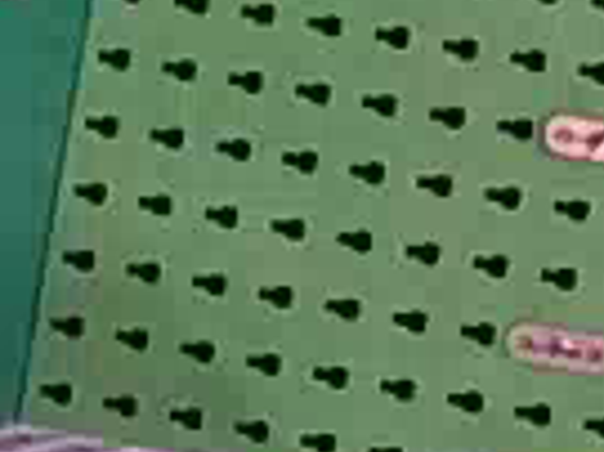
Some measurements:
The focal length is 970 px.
**Let me check the distance from the spot at (315,391) to the green pegboard at (382,226). In centimeters, please. Roughly is fine. Digits only.**
13

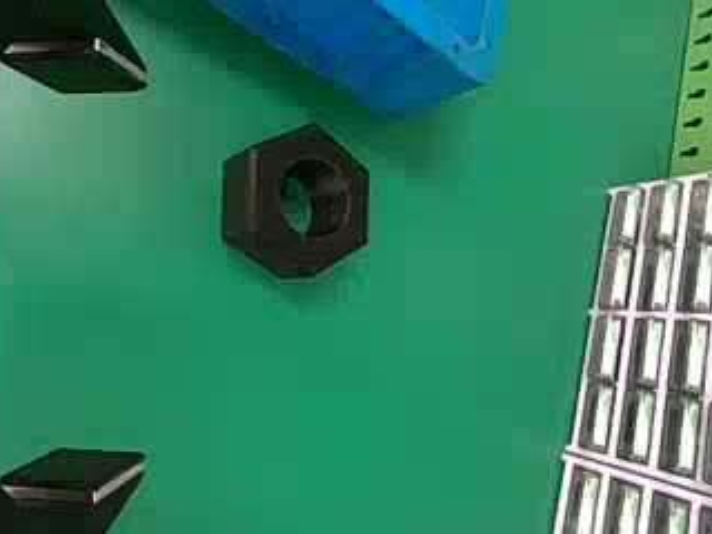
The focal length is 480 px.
**Let me check the distance from the nut at (265,210) to the spot at (116,65). In centimeters, please. Roughly is fine. Digits only.**
15

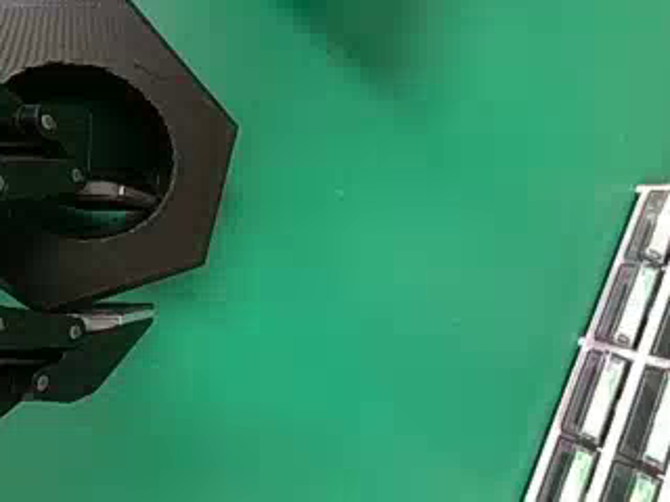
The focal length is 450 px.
**Let me check the distance from the spot at (319,463) to the spot at (440,206). In centimeters, please. Roughly is fine. Digits only.**
16

